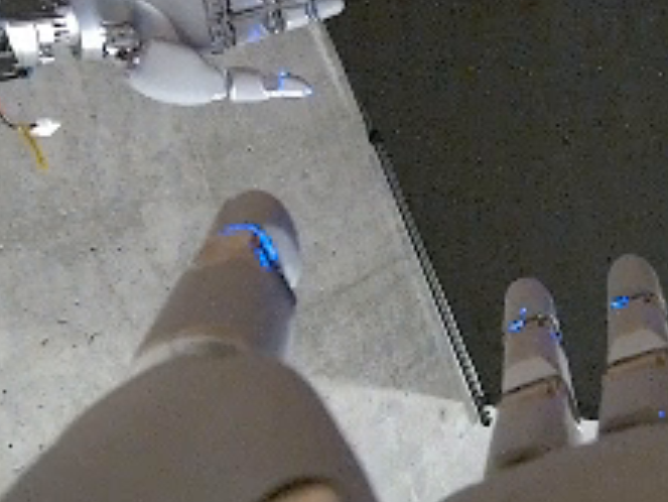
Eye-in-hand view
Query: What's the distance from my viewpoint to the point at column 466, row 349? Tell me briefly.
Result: Roughly 1308 millimeters from the viewpoint.
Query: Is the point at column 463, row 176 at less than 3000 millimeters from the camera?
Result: yes
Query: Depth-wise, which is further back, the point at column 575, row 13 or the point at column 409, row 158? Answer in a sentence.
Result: It's the point at column 409, row 158.
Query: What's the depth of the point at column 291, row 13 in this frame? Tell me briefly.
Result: 576 millimeters.
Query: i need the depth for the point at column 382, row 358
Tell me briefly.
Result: Somewhere near 1231 millimeters.
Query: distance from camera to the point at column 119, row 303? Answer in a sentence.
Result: It's about 946 millimeters away.
